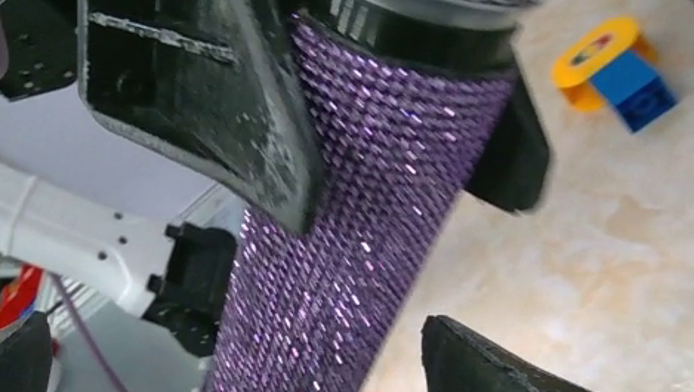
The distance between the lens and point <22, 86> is 269 mm.
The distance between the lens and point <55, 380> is 853 mm.
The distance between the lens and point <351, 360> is 141 mm.
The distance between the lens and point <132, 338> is 772 mm.
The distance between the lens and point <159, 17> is 147 mm.
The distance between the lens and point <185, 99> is 137 mm.
